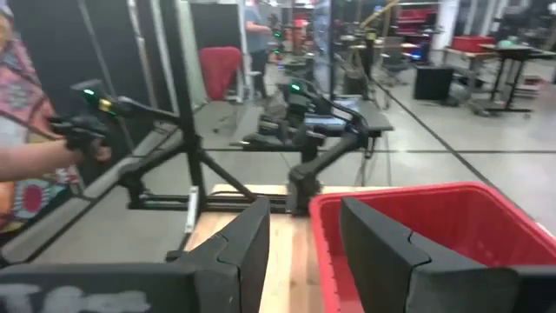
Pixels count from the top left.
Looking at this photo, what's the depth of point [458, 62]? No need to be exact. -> 5.0 m
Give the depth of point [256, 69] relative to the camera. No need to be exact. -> 3.8 m
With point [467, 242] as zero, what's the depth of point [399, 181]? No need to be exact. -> 2.0 m
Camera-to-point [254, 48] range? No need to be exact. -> 3.8 m
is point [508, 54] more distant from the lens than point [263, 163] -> yes
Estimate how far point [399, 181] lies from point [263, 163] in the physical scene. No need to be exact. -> 1.4 m
